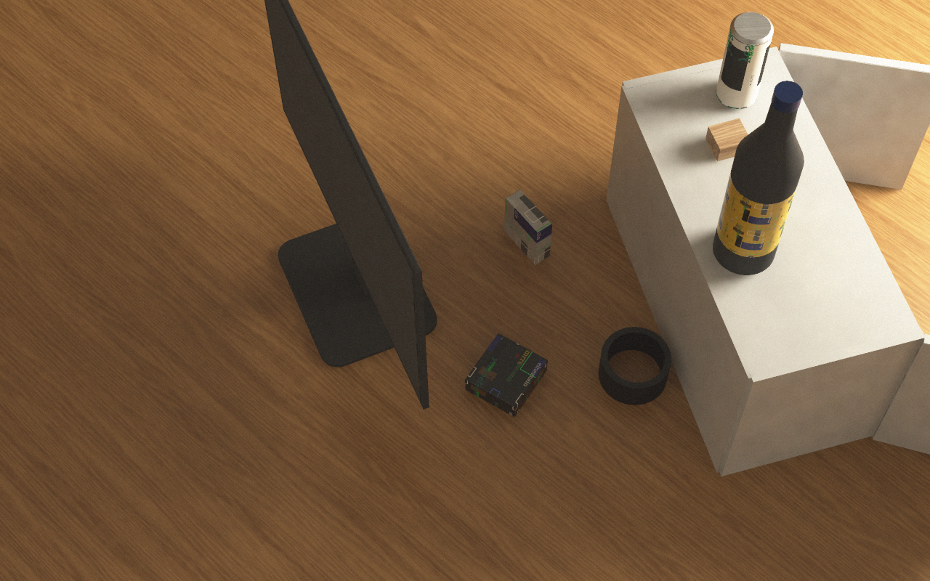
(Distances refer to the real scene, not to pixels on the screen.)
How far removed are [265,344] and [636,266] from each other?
0.529 m

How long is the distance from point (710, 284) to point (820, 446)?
12.44 inches

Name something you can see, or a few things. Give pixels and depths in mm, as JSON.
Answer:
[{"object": "monitor", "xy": [360, 221], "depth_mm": 1827}, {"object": "bottle", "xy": [761, 188], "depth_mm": 1646}]

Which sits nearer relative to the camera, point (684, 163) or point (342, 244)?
point (684, 163)

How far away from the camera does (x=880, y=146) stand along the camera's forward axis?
210.4cm

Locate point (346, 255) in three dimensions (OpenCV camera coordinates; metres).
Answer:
(-0.168, -0.050, 2.113)

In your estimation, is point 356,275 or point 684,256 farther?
point 356,275

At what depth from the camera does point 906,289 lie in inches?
82.33

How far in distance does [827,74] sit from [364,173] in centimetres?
69.7

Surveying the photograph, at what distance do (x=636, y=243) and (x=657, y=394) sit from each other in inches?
8.53

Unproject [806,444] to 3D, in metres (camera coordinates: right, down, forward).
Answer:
(0.442, 0.200, 1.933)

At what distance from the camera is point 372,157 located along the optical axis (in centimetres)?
221.5

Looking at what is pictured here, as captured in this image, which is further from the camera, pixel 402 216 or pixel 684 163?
pixel 402 216

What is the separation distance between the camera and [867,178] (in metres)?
2.171

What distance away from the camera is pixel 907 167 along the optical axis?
83.93 inches

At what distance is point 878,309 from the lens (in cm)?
177.1

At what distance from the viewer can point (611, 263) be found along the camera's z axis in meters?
2.116

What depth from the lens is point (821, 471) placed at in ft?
6.384
